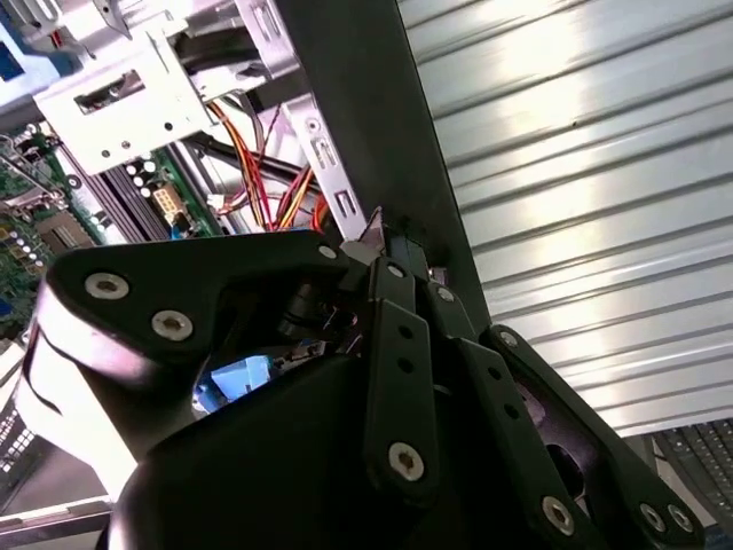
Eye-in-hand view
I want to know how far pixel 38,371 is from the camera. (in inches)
About 3 inches

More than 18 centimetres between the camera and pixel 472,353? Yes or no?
No

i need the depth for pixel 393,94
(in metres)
About 0.15 metres

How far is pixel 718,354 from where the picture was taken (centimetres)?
About 44 centimetres

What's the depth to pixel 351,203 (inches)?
About 7 inches

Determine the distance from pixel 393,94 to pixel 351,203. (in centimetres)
About 5 centimetres

